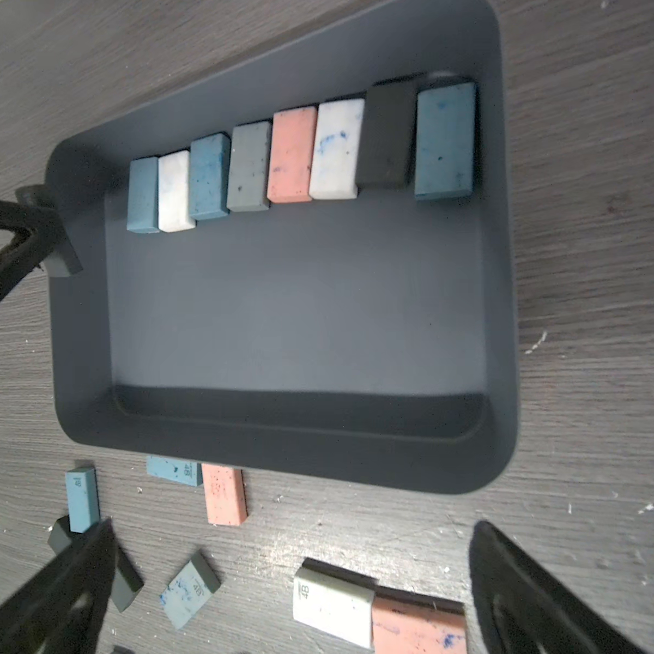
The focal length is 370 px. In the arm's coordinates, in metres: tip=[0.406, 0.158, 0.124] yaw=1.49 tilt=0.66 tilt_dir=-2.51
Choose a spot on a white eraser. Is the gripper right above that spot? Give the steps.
White eraser: at (340, 116)
Spot straight below the gripper: (395, 440)
Error right in the picture ≈ -0.025 m
Error up in the picture ≈ 0.153 m
Picture right, in the arm's axes = (cos(yaw), sin(yaw)) = (cos(1.49), sin(1.49)) = (0.081, 0.997)
Picture up, in the arm's axes = (-sin(yaw), cos(yaw)) = (-0.997, 0.081)
Move = error right × picture right + error up × picture up = -0.025 × (0.081, 0.997) + 0.153 × (-0.997, 0.081) = (-0.155, -0.013) m
New position = tip + move = (0.406, 0.158) + (-0.155, -0.013) = (0.251, 0.145) m
Distance to move = √((-0.155)² + (-0.013)²) = 0.156 m
Lined up (within 0.02 m)? 0.156 ≥ 0.02, so no
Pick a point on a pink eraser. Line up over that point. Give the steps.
Pink eraser: at (296, 121)
Spot straight below the gripper: (395, 440)
Error right in the picture ≈ -0.050 m
Error up in the picture ≈ 0.157 m
Picture right, in the arm's axes = (cos(yaw), sin(yaw)) = (cos(1.49), sin(1.49)) = (0.081, 0.997)
Picture up, in the arm's axes = (-sin(yaw), cos(yaw)) = (-0.997, 0.081)
Move = error right × picture right + error up × picture up = -0.050 × (0.081, 0.997) + 0.157 × (-0.997, 0.081) = (-0.161, -0.037) m
New position = tip + move = (0.406, 0.158) + (-0.161, -0.037) = (0.245, 0.121) m
Distance to move = √((-0.161)² + (-0.037)²) = 0.165 m
Already lined up (within 0.02 m)? 0.165 ≥ 0.02, so no
